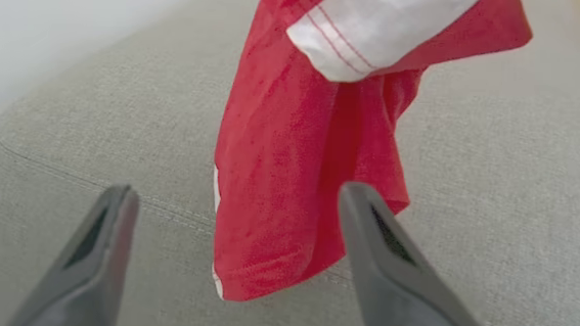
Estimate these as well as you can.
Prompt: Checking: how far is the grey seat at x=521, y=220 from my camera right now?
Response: about 13.8 inches

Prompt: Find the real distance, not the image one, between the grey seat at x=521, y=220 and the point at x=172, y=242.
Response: about 9.2 inches

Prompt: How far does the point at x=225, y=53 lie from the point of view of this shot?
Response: about 19.0 inches

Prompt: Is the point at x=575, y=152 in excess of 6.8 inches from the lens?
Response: yes

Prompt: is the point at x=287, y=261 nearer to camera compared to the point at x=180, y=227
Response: yes

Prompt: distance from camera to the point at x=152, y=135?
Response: about 15.1 inches

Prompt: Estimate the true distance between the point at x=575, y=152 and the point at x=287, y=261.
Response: about 11.5 inches

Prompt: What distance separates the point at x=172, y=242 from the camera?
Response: about 13.5 inches

